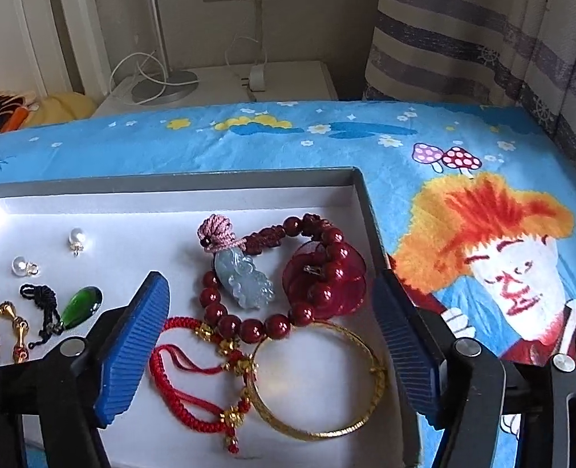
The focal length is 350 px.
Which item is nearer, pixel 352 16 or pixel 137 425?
pixel 137 425

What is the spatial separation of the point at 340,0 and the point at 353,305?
75.5cm

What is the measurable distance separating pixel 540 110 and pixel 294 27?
0.59 meters

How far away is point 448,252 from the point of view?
207 mm

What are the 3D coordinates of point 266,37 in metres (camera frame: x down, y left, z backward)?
(-0.454, 0.047, -0.724)

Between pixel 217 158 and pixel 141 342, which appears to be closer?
pixel 141 342

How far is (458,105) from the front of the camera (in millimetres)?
334

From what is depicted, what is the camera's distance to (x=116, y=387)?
0.07 meters

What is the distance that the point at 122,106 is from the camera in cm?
65.3

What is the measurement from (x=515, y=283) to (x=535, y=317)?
27 millimetres

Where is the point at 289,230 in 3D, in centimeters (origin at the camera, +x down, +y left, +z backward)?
(-0.2, -0.1, -20.1)

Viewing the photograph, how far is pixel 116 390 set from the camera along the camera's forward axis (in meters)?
0.07

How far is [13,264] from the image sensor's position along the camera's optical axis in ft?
0.63

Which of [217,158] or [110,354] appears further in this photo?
[217,158]

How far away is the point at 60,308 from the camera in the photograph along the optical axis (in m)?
0.18

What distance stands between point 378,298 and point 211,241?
0.10 m

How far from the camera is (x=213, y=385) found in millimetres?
154

